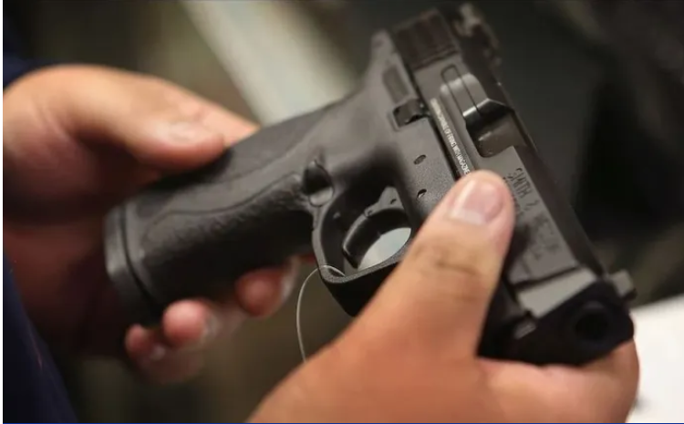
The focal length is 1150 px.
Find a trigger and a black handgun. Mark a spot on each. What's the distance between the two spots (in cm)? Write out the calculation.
Trigger: pixel (373, 226), depth ≈ 40.3 cm
Black handgun: pixel (376, 198), depth ≈ 40.8 cm
Gap in the image plane ≈ 1.0 cm
Depth gap = 40.8 − 40.3 = 0.5 cm
Total distance = √(gap in the image plane² + depth gap²) = √(1.0² + 0.5²) = 1.1 cm
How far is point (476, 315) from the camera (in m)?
0.32
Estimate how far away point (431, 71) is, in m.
0.41
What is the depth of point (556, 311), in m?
0.31
